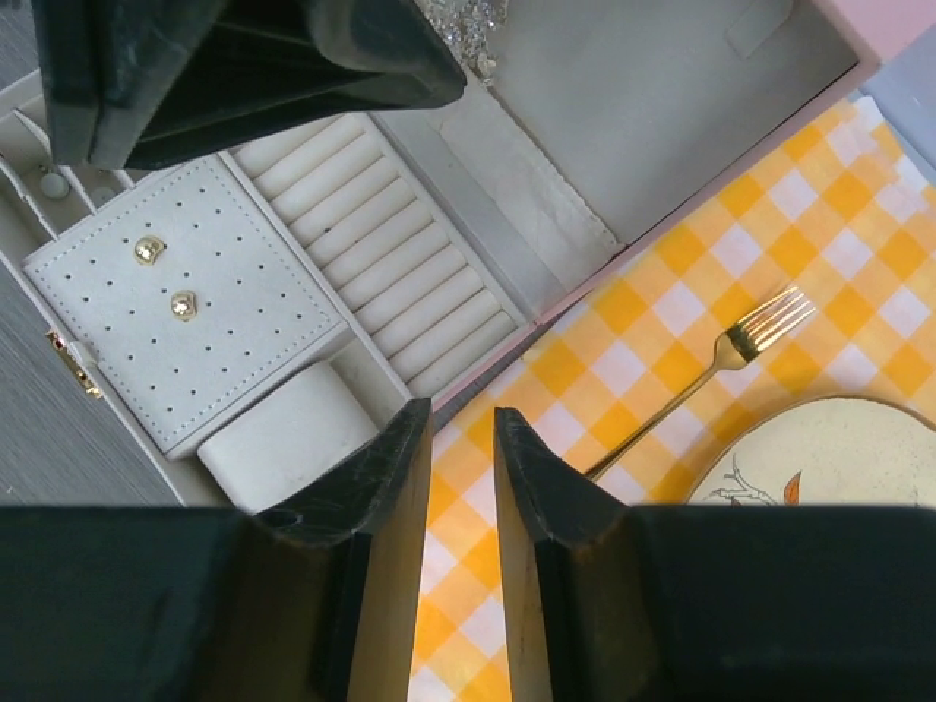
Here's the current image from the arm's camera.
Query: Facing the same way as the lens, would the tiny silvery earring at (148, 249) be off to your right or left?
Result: Left.
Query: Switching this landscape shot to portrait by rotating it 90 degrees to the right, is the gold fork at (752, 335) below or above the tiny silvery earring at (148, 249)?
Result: Below.
